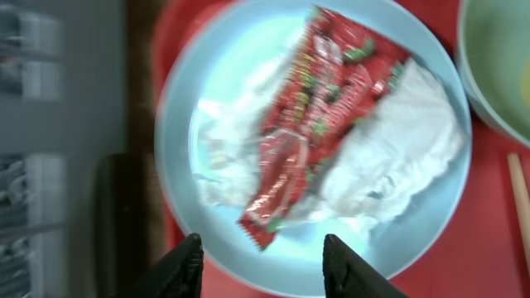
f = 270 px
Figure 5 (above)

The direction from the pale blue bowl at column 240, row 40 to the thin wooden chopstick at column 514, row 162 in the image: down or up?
down
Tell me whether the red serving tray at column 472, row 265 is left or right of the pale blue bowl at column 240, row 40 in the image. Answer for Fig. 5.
right
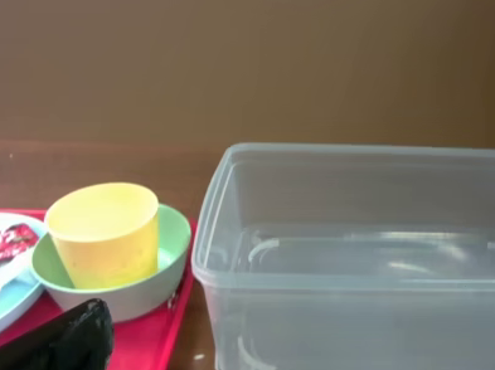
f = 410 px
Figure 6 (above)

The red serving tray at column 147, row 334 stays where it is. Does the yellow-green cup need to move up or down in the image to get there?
down
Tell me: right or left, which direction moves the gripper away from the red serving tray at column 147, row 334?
right
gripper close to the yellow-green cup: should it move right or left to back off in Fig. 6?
right
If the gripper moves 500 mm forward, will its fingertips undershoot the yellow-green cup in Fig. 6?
no
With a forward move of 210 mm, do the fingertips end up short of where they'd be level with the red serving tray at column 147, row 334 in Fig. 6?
no
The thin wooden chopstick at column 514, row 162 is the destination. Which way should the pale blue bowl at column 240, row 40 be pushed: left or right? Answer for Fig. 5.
right
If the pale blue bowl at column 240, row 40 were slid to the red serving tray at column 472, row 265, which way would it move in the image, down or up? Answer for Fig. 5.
down
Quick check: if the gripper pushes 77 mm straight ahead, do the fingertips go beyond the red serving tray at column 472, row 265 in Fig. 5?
yes
